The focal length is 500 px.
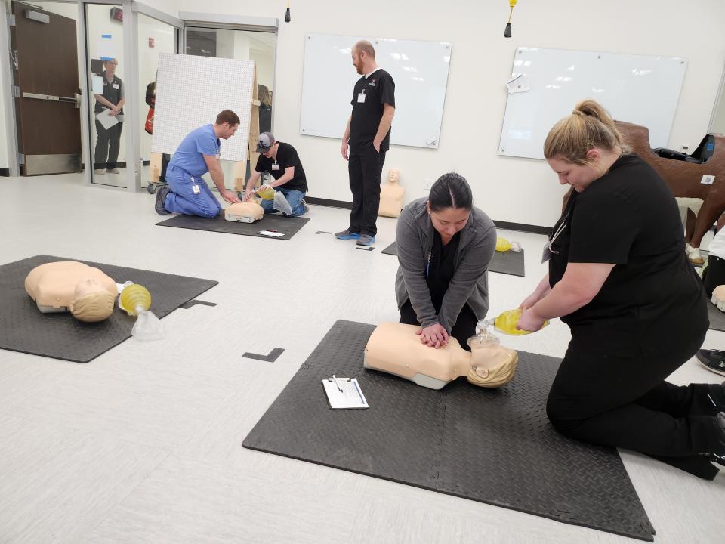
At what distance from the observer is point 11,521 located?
3.64 feet

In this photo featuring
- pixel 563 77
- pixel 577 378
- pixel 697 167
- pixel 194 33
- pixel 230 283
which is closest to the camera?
pixel 577 378

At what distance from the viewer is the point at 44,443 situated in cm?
136

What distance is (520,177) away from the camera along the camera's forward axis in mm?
5395

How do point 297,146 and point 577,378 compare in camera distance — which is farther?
point 297,146

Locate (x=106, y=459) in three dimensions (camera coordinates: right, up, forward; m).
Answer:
(-0.68, -0.50, 1.32)

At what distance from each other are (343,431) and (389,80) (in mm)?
2962

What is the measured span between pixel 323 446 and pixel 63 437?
73 cm

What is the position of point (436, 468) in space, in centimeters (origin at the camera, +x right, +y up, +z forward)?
(21, -56, 141)

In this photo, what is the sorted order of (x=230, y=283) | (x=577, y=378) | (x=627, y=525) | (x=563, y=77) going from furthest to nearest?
(x=563, y=77) → (x=230, y=283) → (x=577, y=378) → (x=627, y=525)

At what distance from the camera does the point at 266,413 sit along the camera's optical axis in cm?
158

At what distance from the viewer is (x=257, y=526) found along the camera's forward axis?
1154 mm

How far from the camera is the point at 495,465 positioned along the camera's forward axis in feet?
4.78

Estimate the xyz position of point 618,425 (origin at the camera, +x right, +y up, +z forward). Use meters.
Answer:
(0.79, -0.47, 1.54)

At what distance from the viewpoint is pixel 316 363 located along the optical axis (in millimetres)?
1949

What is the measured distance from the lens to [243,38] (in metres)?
6.12

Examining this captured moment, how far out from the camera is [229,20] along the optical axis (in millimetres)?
5598

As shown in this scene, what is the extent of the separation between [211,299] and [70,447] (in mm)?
1210

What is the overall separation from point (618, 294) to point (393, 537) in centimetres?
91

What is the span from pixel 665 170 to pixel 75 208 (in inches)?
204

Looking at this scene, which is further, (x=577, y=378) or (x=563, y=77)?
(x=563, y=77)

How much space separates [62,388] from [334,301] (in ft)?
4.49
